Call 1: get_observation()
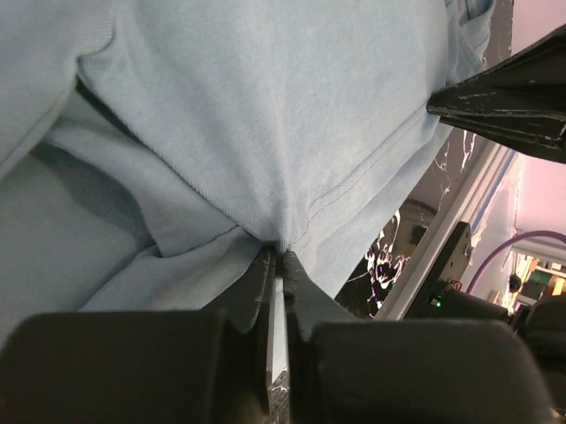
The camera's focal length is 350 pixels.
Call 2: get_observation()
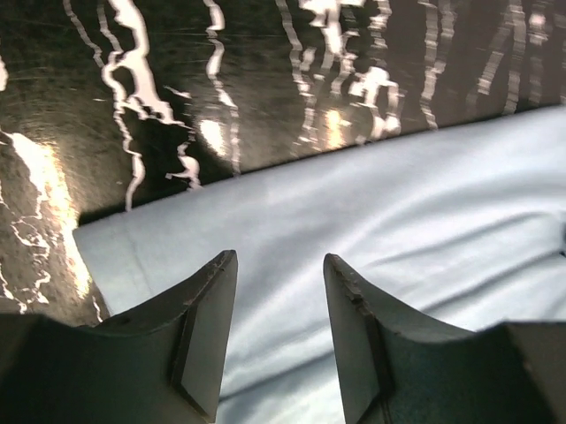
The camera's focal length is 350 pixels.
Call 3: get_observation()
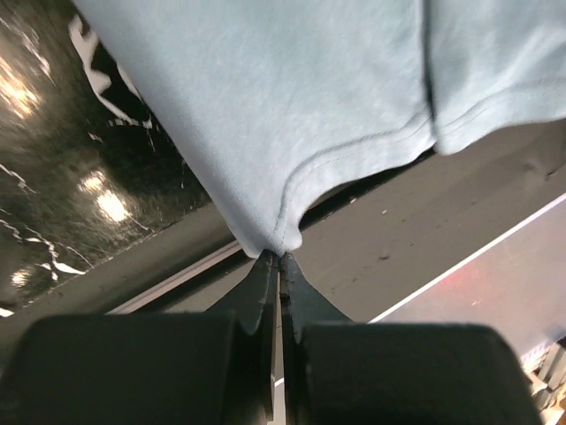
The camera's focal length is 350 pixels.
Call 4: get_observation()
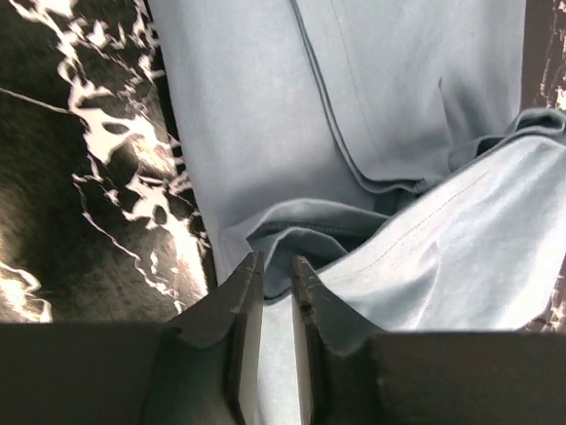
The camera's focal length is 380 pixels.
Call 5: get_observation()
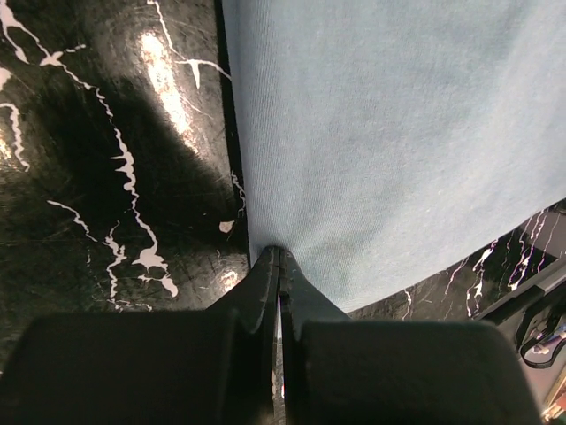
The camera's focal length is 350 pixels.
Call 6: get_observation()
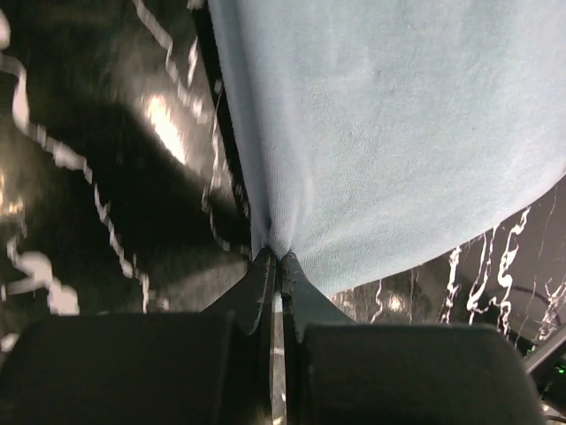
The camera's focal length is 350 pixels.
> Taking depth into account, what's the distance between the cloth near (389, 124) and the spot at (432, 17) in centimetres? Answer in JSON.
{"result_cm": 5}
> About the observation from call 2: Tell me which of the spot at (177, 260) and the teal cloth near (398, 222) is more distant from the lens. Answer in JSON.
{"result": "teal cloth near (398, 222)"}
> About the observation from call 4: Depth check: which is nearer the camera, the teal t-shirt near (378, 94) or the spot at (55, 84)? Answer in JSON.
{"result": "spot at (55, 84)"}
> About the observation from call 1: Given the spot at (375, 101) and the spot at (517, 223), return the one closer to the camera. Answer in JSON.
{"result": "spot at (375, 101)"}
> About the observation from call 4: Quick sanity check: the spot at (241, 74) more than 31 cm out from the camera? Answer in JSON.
{"result": false}
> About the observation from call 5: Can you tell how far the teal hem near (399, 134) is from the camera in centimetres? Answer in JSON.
{"result_cm": 14}
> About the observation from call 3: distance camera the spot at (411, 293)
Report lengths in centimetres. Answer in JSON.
{"result_cm": 28}
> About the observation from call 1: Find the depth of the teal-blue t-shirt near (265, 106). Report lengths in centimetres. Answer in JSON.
{"result_cm": 12}
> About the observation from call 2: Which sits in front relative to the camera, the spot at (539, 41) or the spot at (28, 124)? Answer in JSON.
{"result": "spot at (28, 124)"}
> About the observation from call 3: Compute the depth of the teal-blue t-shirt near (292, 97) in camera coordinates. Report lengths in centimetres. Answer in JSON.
{"result_cm": 15}
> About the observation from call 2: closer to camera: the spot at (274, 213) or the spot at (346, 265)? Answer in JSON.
{"result": "spot at (346, 265)"}
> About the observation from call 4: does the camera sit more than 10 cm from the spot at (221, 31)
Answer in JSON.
{"result": true}
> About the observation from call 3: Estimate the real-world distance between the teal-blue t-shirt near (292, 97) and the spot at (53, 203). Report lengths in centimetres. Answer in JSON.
{"result_cm": 11}
